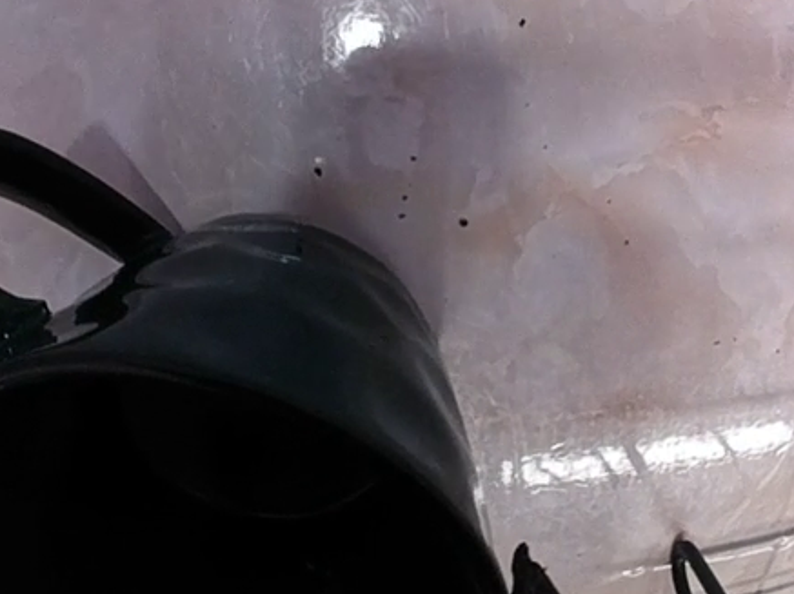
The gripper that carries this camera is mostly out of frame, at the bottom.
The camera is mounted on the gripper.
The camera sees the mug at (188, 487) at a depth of 14.7 centimetres.
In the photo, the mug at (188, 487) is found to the left of the gripper.
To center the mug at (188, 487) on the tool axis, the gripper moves 5.8 centimetres left and 2.6 centimetres down.
